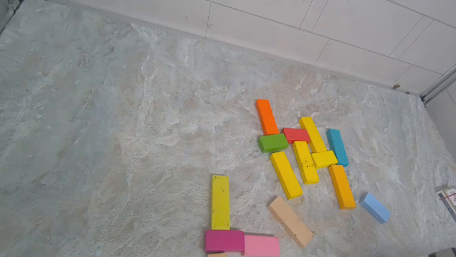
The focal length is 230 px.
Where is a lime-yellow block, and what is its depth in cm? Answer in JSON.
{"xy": [221, 181], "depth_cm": 39.0}
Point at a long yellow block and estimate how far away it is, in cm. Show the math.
Pixel: (279, 159)
Opposite edges: (276, 152), (295, 196)
Apparent size = sqrt((295 - 276)**2 + (196 - 152)**2) = 48 px
Physical size ~ 8.7 cm
Distance from the camera = focal length * physical size / apparent size = 230 * 8.7 / 48 = 41.7 cm
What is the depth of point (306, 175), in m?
0.45
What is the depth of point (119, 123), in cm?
39.2
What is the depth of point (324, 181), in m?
0.47
